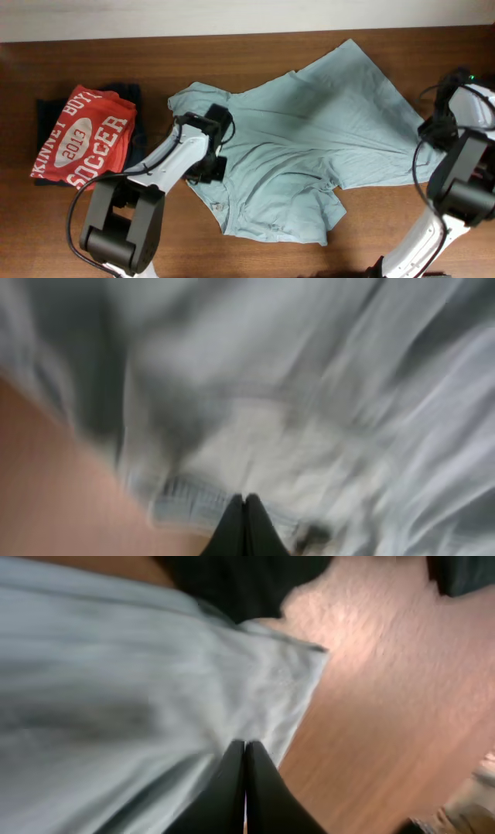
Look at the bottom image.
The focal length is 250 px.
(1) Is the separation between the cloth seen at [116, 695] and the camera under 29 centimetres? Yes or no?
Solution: Yes.
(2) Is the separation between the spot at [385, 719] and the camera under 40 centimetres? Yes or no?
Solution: Yes.
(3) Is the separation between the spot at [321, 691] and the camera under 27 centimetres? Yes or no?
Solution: Yes.
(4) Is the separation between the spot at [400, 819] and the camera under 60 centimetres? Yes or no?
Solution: Yes.
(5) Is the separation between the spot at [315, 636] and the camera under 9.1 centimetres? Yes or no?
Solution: No.
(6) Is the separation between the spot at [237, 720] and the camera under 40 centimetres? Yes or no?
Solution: Yes.
